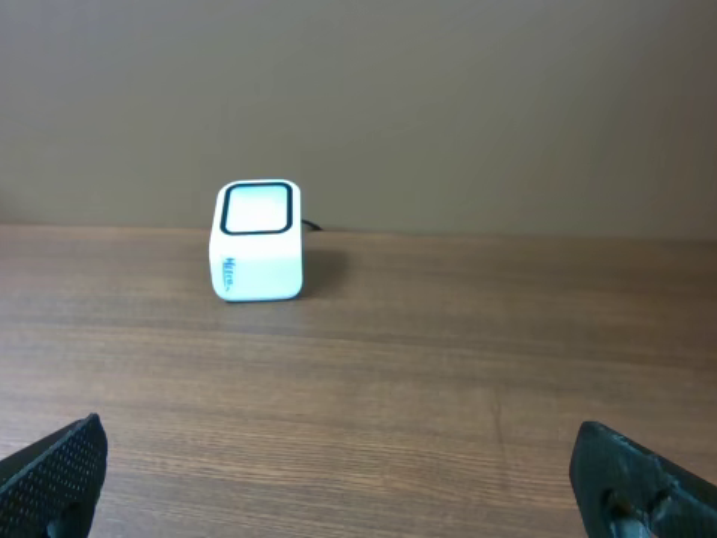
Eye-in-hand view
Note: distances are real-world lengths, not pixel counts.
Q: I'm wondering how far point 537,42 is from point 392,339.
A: 35.2 cm
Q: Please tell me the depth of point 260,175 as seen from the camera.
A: 61.1 cm
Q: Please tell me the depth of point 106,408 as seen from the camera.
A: 34.8 cm
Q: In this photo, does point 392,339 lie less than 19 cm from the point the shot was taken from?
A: No
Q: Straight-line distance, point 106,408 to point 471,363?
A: 28.2 cm
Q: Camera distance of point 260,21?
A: 52.4 cm
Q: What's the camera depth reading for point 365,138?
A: 57.9 cm
